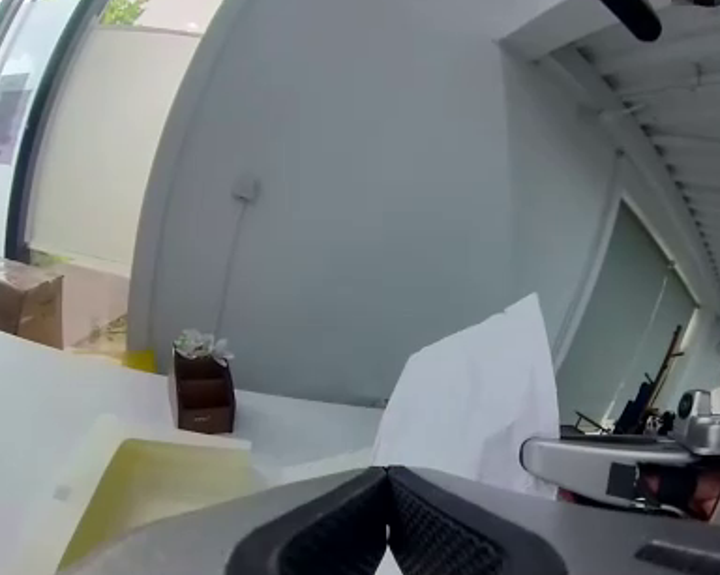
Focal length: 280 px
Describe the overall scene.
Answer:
A robot workspace with a white table stands in front of a plain grey-white wall, with windows to the left. On the table are a yellowish bin and a dark brown organizer with pale flowers, and a white sheet stands up near a second robot arm on the right. A cardboard box is visible at the left edge.
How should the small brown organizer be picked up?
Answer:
Grip it gently by its sides and keep it upright so the flowers on top aren't disturbed.
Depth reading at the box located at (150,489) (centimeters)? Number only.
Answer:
28.2
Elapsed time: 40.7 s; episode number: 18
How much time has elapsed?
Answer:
The elapsed time is 40.7 s.
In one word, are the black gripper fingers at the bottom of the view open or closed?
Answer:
Closed
